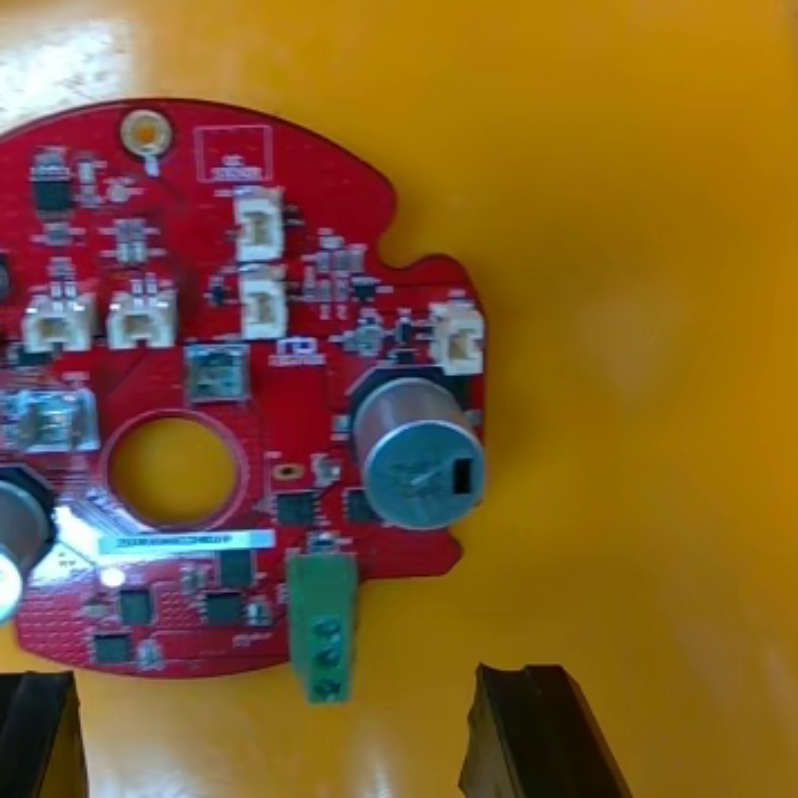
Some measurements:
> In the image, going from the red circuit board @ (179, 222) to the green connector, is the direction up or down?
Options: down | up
down
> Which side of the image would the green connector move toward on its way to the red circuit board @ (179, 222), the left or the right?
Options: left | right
left
